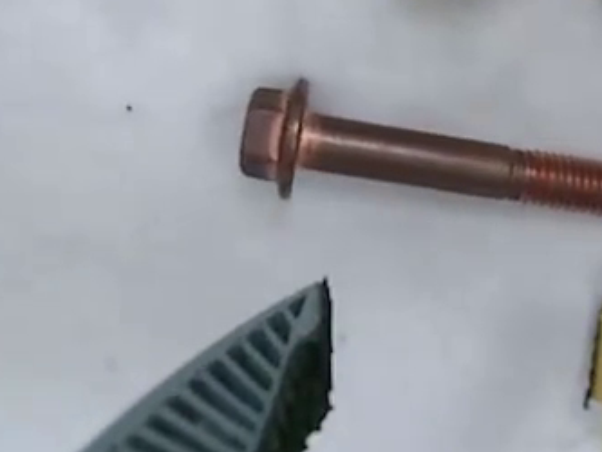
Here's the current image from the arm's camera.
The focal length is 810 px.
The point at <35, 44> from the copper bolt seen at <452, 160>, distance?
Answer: The straight-line distance between the point at <35, 44> and the copper bolt seen at <452, 160> is 3.0 inches.
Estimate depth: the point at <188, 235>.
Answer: The point at <188, 235> has a depth from the camera of 6.1 inches.
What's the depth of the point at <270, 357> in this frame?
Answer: The photo places the point at <270, 357> at a depth of 4.5 inches.
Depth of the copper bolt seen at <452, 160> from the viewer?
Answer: The copper bolt seen at <452, 160> has a depth from the camera of 5.3 inches.
